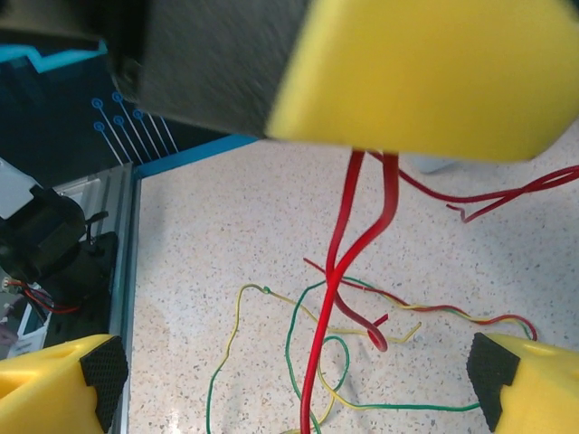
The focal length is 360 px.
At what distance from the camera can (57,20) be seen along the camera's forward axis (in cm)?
7.1

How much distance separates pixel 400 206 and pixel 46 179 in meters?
0.645

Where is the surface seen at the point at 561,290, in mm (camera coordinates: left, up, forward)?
(-261, -68, 338)

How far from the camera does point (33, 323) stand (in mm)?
437

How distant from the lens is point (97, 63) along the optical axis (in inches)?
22.63

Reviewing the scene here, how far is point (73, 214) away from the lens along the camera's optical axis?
384 millimetres

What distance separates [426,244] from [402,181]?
12.2 centimetres

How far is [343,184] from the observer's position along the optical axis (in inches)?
20.46

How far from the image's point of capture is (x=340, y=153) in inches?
22.86

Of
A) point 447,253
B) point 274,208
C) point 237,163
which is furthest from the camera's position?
point 237,163

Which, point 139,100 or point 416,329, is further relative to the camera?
point 416,329

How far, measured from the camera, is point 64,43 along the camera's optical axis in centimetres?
7.5

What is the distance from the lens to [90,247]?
1.629ft

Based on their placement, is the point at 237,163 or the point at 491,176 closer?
the point at 491,176

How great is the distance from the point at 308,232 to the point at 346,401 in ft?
0.702

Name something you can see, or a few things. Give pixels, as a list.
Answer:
- red strands (330, 299)

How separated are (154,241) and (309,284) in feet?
0.802

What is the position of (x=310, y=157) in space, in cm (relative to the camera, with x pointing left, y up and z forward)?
(-3.3, 10.4, 58.6)
